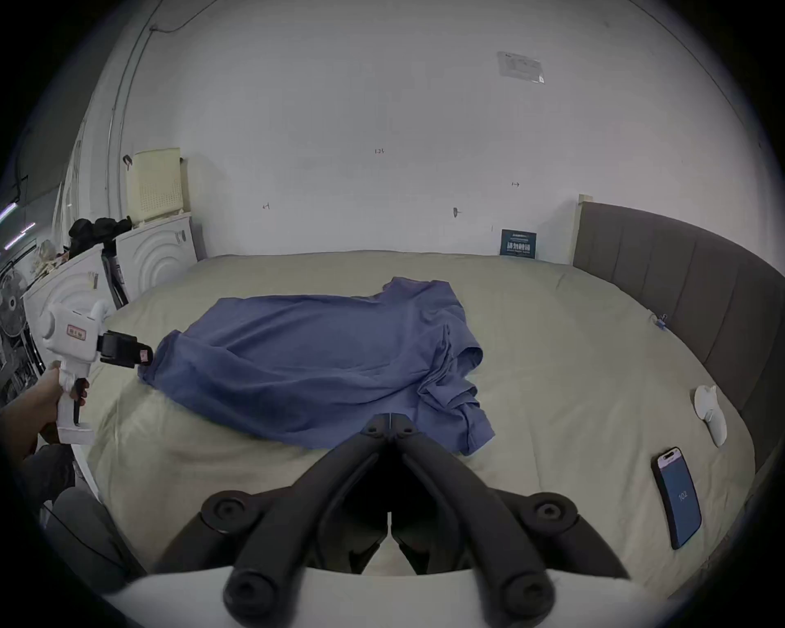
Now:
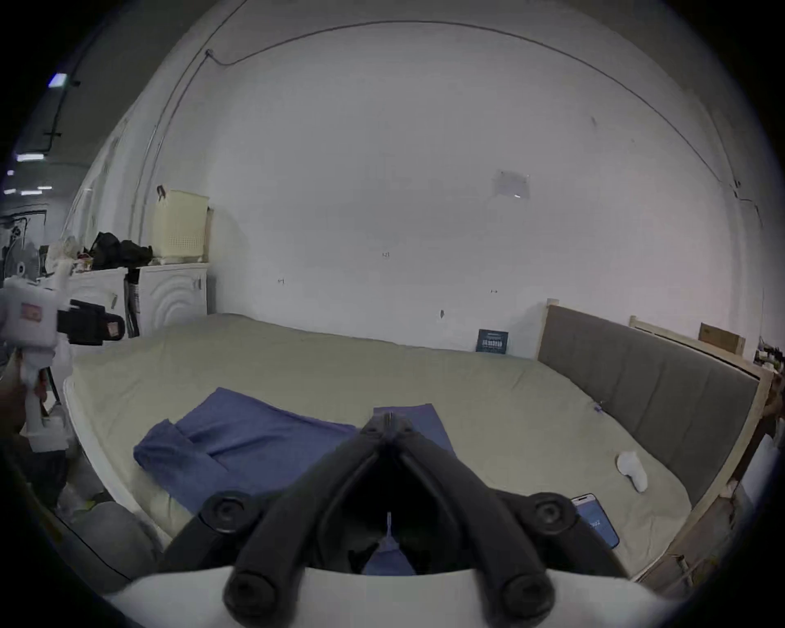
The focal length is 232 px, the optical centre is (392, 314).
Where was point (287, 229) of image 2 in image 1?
[264, 150]
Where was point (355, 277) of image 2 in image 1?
[347, 183]
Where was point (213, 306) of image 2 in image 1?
[203, 253]
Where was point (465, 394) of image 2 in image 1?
[495, 300]
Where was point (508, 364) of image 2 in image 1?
[541, 269]
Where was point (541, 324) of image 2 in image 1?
[575, 224]
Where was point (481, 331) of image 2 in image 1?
[504, 232]
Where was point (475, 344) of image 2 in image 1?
[499, 247]
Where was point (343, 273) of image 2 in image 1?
[332, 181]
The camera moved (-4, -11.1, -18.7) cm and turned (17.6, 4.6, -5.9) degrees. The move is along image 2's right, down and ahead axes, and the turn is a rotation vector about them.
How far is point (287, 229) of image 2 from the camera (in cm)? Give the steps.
In image 1: (264, 150)
Lens distortion: too large to triangulate
Estimated depth ≈ 127.6 cm
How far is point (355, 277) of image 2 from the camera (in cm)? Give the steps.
In image 1: (347, 183)
Lens distortion: too large to triangulate
Estimated depth ≈ 127.1 cm
